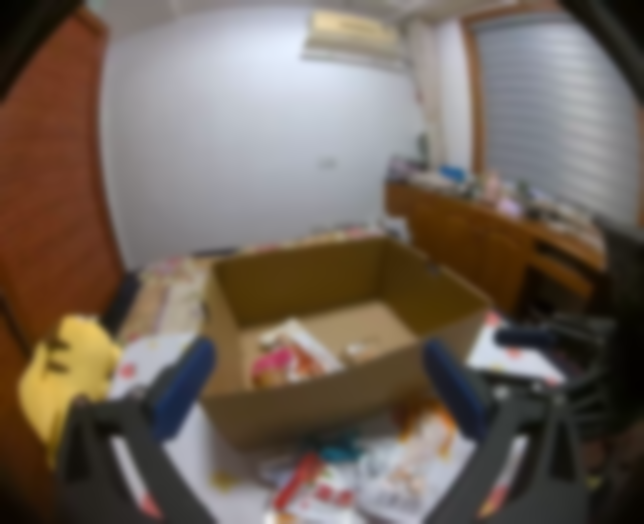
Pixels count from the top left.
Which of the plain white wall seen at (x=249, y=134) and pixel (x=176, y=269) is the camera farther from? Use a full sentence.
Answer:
In terms of distance to the camera, between the plain white wall seen at (x=249, y=134) and pixel (x=176, y=269) the larger belongs to the plain white wall seen at (x=249, y=134).
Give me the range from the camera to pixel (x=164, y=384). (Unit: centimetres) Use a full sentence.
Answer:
From the viewpoint of this photo, pixel (x=164, y=384) is 6.7 centimetres away.
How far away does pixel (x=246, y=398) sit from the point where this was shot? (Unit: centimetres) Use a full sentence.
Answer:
The distance from the camera to pixel (x=246, y=398) is 15.4 centimetres.
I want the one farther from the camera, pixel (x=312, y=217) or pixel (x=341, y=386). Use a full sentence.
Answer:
As for pixel (x=312, y=217) and pixel (x=341, y=386), the farther away is pixel (x=312, y=217).
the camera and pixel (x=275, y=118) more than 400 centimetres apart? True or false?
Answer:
false
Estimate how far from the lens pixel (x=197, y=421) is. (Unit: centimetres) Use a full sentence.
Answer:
Along the camera's viewing axis, pixel (x=197, y=421) is 23.0 centimetres out.
